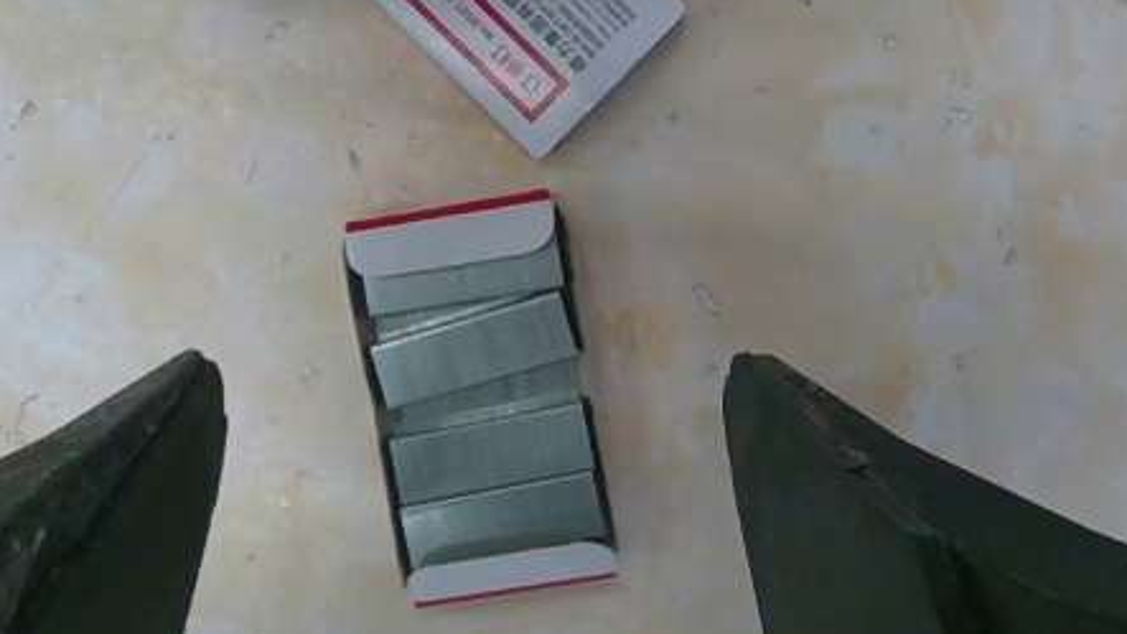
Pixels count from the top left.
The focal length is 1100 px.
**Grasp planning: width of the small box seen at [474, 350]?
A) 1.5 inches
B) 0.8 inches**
A

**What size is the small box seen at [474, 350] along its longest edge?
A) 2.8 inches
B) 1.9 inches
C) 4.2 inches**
A

